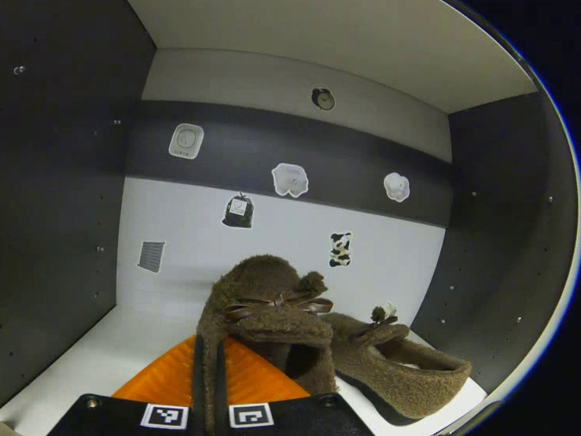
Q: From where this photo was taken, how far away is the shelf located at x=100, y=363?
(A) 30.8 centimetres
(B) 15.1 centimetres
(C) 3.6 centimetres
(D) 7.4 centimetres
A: (B)
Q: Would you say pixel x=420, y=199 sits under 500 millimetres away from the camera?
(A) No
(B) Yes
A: (B)
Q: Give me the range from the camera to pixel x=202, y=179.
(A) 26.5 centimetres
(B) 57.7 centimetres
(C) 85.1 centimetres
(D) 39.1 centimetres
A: (A)
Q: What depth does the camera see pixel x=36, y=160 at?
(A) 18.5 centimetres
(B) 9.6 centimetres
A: (B)
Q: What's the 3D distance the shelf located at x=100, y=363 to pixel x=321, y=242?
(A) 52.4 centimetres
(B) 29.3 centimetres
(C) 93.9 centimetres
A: (B)
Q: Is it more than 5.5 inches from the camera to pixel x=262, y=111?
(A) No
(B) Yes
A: (B)
